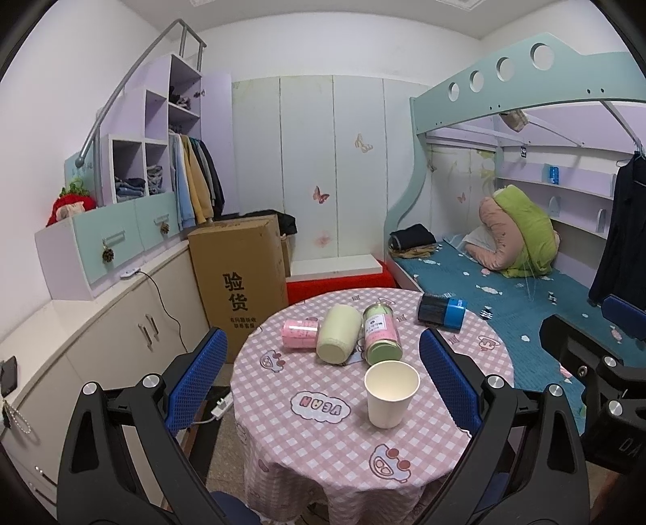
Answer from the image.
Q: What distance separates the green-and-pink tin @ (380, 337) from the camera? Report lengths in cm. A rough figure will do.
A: 41 cm.
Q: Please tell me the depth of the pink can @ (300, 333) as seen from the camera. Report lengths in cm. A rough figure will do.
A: 47 cm.
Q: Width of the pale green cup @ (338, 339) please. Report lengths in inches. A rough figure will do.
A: 3 in.
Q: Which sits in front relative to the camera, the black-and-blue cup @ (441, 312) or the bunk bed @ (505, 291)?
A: The black-and-blue cup.
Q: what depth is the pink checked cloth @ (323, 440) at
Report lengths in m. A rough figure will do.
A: 0.29 m.
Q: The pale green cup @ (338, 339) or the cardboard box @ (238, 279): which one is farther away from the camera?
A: The cardboard box.
